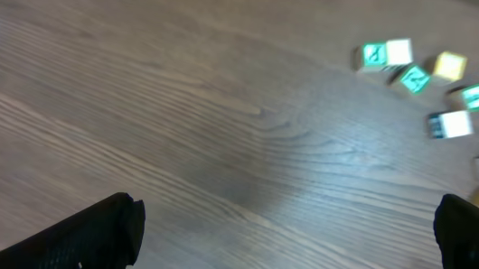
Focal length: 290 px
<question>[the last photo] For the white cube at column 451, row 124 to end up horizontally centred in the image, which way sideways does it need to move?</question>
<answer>left</answer>
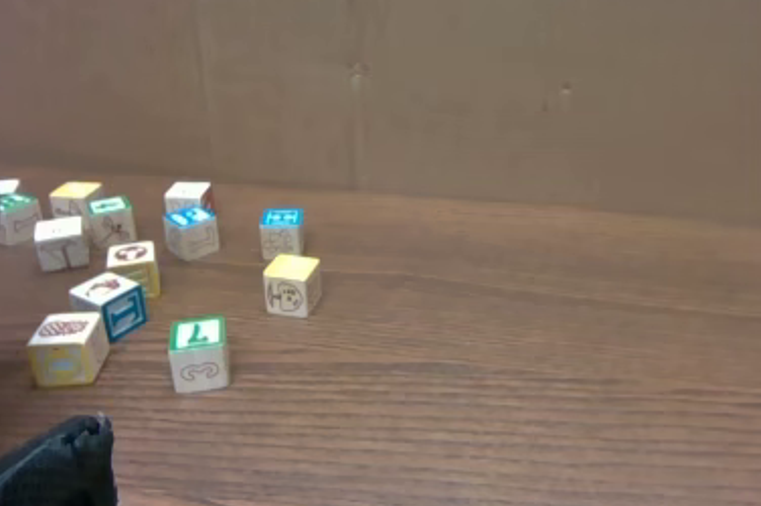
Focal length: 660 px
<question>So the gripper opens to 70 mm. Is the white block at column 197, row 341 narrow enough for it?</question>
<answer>Yes.</answer>
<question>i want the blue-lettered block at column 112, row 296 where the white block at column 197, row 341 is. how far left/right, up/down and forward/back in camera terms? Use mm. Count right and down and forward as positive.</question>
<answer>69, 20, -38</answer>
